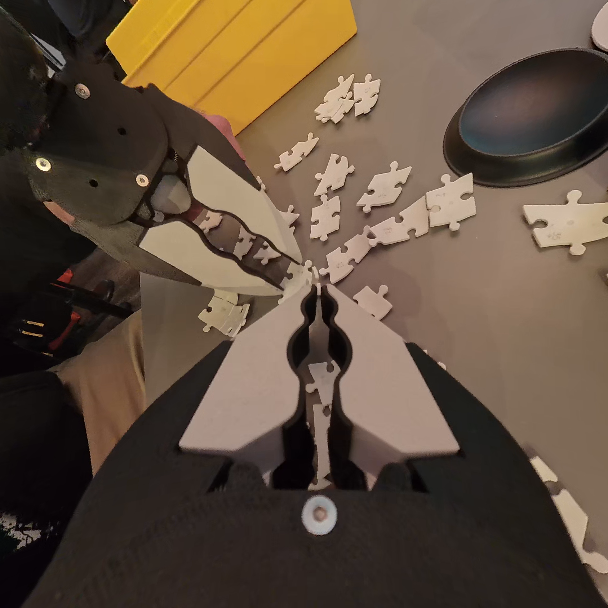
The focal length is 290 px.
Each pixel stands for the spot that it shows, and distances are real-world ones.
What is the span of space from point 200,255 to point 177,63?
0.218 m

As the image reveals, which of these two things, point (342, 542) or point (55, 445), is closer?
point (342, 542)

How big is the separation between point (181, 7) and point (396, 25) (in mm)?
297

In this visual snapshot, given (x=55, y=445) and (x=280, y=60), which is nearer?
(x=55, y=445)

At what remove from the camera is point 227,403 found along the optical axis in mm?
74

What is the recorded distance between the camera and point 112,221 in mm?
168

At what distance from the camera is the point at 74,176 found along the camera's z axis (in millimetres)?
158

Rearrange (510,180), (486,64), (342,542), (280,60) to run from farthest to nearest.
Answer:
(280,60) → (486,64) → (510,180) → (342,542)

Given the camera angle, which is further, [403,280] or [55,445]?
[55,445]

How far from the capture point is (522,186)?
0.159m

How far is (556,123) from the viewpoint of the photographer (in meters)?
0.150

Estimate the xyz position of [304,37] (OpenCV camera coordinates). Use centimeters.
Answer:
(0.2, -25.3, 29.1)

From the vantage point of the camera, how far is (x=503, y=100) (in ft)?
0.563

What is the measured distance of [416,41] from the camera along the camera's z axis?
0.249 metres

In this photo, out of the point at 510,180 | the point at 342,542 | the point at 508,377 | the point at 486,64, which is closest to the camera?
the point at 342,542

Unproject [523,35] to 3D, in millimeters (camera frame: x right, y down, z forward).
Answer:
(147, -178, 195)

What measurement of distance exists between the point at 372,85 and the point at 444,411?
0.282 meters

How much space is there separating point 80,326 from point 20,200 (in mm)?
2009

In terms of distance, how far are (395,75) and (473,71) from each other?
0.064 meters

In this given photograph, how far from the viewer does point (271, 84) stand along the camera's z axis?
31.9cm

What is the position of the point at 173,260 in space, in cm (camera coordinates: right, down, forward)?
(-7.9, -2.6, 18.4)

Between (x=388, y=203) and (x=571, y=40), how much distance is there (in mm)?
140

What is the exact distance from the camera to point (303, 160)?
272mm
